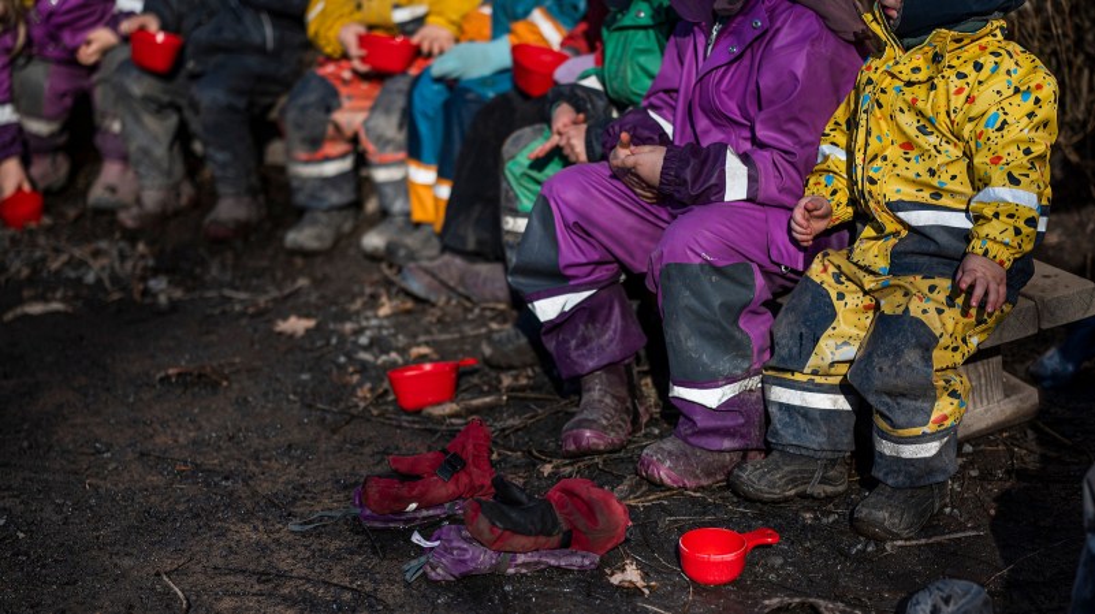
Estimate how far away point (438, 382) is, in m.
4.41
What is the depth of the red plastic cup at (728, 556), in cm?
317.8
